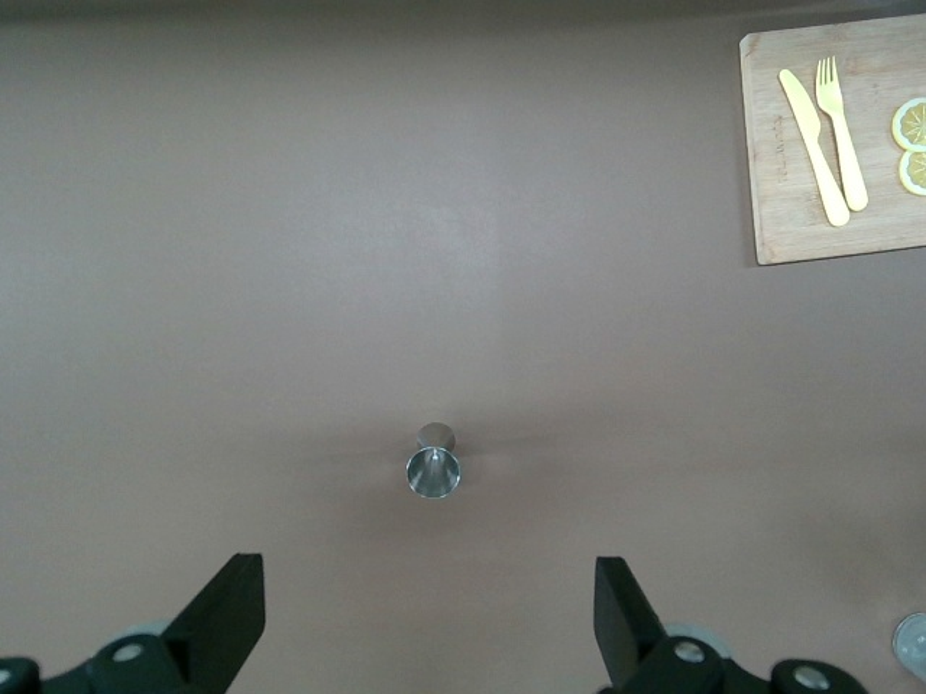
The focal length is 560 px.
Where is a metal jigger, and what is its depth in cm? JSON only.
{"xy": [431, 470], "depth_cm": 50.6}
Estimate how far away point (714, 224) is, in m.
0.601
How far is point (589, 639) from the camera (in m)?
0.640
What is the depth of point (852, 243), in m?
0.594
